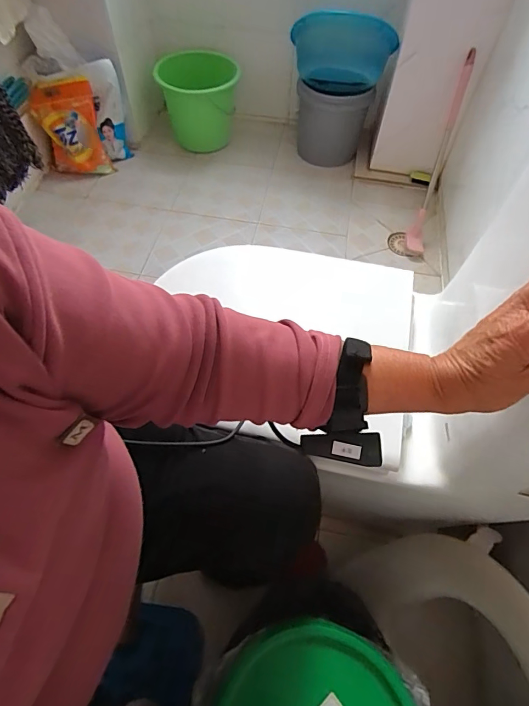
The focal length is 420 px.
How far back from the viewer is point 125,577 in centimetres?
40.1

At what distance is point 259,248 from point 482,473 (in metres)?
0.491

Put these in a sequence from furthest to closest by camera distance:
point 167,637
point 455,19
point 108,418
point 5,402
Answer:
point 455,19, point 167,637, point 108,418, point 5,402

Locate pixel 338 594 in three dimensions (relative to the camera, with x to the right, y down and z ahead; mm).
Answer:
(113, 363, 649)

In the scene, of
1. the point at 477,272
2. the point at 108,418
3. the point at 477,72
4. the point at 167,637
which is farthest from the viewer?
the point at 477,72

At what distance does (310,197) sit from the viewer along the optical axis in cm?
150.4

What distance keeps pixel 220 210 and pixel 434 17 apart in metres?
0.989

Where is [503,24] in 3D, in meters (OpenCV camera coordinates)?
(0.615, -0.844, 1.039)

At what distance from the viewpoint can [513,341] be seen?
310mm

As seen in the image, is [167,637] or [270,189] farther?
[270,189]

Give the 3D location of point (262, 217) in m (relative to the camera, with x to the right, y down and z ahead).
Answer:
(-0.008, -0.470, 1.425)

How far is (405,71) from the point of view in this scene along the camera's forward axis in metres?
1.278

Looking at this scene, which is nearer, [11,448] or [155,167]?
[11,448]

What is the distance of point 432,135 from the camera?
1.367m

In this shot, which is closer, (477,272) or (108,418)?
(108,418)

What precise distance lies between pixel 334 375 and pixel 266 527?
0.227 meters

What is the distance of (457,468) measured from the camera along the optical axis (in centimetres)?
54.0

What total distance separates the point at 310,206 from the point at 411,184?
1.248 feet

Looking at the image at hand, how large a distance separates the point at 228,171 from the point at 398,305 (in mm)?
1165

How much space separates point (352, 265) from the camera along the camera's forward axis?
72.1cm

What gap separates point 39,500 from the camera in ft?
0.841

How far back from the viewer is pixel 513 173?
1203 mm

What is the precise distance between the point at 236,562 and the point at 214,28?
1.811m
